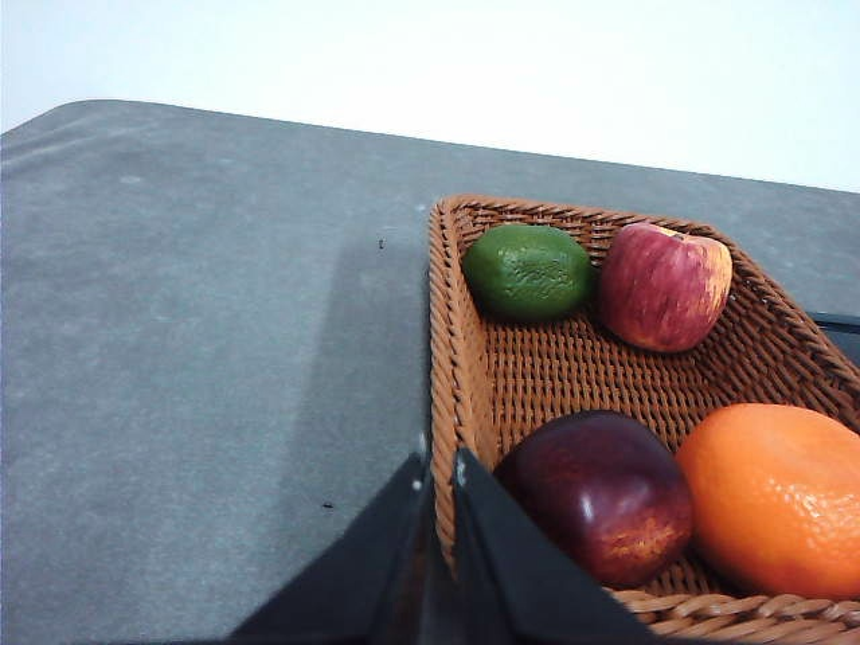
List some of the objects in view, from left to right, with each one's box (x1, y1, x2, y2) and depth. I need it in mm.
brown wicker basket: [430, 195, 860, 644]; 320 mm
green avocado: [462, 224, 595, 322]; 345 mm
red apple: [494, 411, 692, 587]; 194 mm
red apple: [598, 223, 732, 352]; 330 mm
orange fruit: [676, 403, 860, 599]; 206 mm

